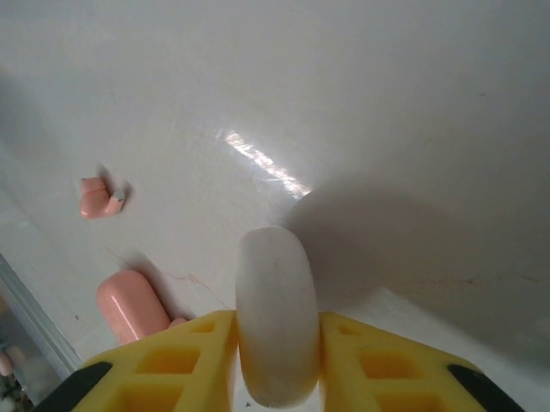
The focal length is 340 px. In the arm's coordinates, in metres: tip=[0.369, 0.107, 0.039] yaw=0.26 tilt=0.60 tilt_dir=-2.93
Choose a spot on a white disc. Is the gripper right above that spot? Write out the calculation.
White disc: pixel (273, 283)
Where the gripper would land: (320, 281)
Offset right in the image ≈ 0.003 m
Offset up in the image ≈ 0.021 m
Image right, in the arm's axes = (cos(yaw), sin(yaw)) = (cos(0.26), sin(0.26)) = (0.966, 0.257)
Image up, in the arm's axes = (-sin(yaw), cos(yaw)) = (-0.257, 0.966)
Move = offset right × image right + offset up × image up = 0.003 × (0.966, 0.257) + 0.021 × (-0.257, 0.966) = (-0.002, 0.021) m
Target = tip + move = (0.369, 0.107) + (-0.002, 0.021) = (0.367, 0.128) m
Length of the move = √((-0.002)² + 0.021²) = 0.021 m
Lined up (within 0.02 m)? 0.021 ≥ 0.02, so no
